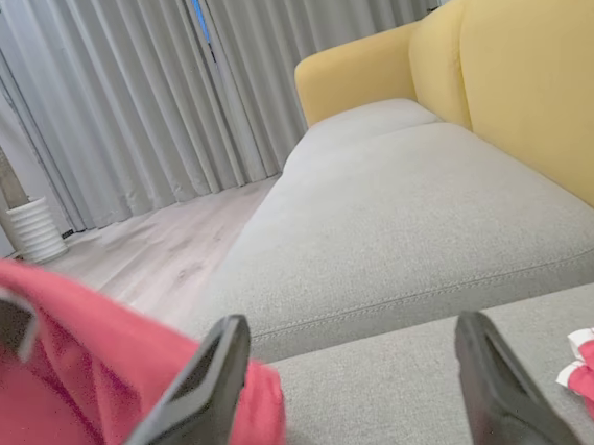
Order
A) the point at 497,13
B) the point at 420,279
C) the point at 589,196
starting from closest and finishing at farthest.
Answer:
the point at 420,279, the point at 589,196, the point at 497,13

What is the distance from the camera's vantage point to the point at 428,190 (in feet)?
2.570

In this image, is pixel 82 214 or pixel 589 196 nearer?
pixel 589 196

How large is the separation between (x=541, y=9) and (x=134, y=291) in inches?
68.61

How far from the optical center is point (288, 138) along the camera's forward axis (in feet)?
11.847

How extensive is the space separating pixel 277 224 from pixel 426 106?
149.2 centimetres

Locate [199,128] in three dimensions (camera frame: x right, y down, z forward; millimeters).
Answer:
(-646, -623, 3670)

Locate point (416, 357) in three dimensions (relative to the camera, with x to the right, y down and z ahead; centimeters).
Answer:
(8.4, 9.6, 35.1)

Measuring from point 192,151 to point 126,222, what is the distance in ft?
2.196

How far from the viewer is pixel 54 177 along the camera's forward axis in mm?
3837

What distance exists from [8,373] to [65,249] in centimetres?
336.2

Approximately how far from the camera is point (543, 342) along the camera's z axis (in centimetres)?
31.8

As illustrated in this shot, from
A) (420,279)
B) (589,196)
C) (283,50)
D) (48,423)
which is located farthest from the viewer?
(283,50)

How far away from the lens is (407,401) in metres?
0.303

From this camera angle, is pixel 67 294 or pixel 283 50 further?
pixel 283 50

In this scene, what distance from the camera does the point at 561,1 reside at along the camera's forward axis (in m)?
0.682

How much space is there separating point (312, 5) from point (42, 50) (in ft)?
5.838

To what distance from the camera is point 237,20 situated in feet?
11.368

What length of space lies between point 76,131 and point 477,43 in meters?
3.174

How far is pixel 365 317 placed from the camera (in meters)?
0.545

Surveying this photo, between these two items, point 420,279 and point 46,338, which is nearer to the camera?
point 46,338

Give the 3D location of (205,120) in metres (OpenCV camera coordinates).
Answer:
(-0.607, -0.675, 3.651)

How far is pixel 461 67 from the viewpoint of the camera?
146.8 centimetres
